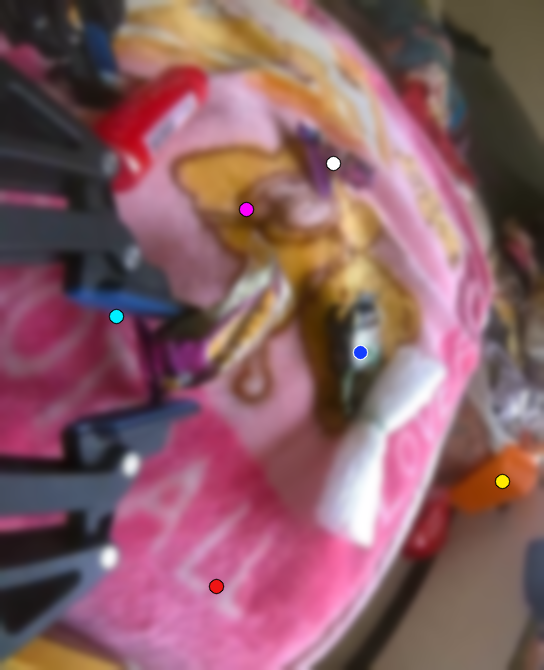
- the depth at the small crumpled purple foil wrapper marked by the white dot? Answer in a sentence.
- Measured from the camera, the small crumpled purple foil wrapper marked by the white dot is 0.214m away.
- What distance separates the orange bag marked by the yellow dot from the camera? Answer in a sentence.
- Judging by eye, the orange bag marked by the yellow dot is 0.918m from the camera.
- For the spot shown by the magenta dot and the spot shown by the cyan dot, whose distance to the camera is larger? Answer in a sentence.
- Between the spot shown by the magenta dot and the spot shown by the cyan dot, the more distant from the lens is the spot shown by the magenta dot.
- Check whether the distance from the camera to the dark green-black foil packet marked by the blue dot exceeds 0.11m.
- Yes
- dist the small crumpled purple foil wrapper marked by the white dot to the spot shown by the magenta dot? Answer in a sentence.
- The real-world distance between the small crumpled purple foil wrapper marked by the white dot and the spot shown by the magenta dot is approximately 0.093m.
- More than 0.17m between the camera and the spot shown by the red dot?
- No
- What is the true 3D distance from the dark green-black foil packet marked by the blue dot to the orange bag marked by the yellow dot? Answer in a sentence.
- Between the dark green-black foil packet marked by the blue dot and the orange bag marked by the yellow dot, the distance is 1.279m.
